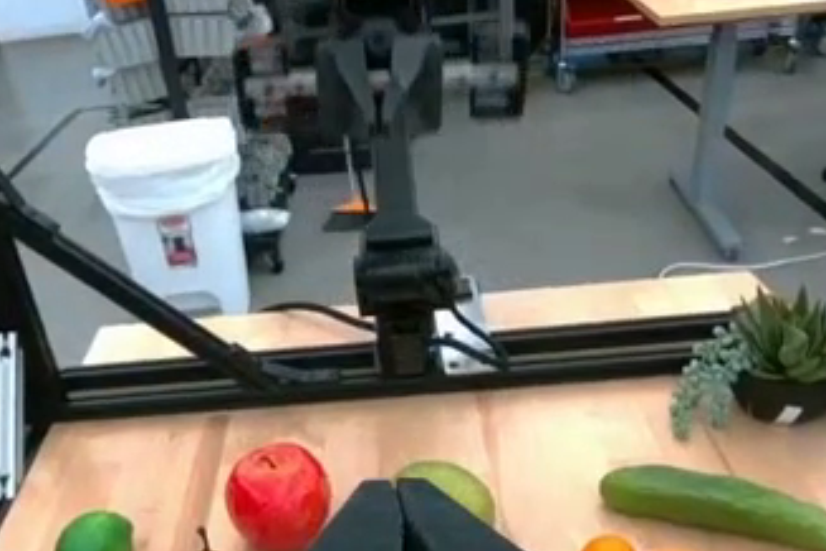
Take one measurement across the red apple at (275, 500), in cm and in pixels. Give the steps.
Physical size ≈ 7.8 cm
Edge pixels: (241, 535), (316, 460)
Size in pixels = √((316 − 241)² + (535 − 460)²) = 106 px
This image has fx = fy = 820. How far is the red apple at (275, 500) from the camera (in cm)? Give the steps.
Distance from the camera = focal length × physical size ÷ size in pixels = 820 × 7.8 ÷ 106 = 60.3 cm
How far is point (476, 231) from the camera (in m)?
2.93
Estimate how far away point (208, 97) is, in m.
2.71
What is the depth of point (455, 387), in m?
0.77
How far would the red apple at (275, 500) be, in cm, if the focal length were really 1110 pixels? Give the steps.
Distance from the camera = focal length × physical size ÷ size in pixels = 1110 × 7.8 ÷ 106 = 81.7 cm
